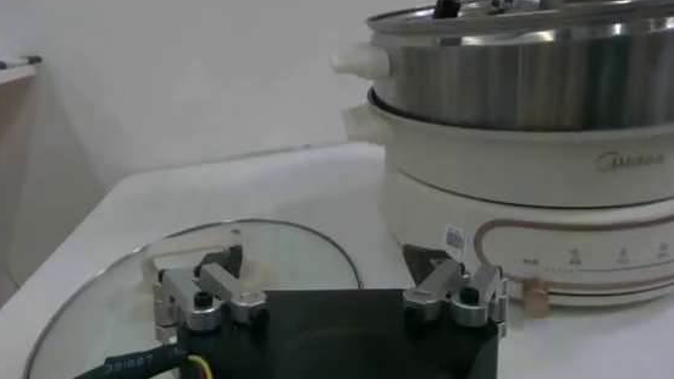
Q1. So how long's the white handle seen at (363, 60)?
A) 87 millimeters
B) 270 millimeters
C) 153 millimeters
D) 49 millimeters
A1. D

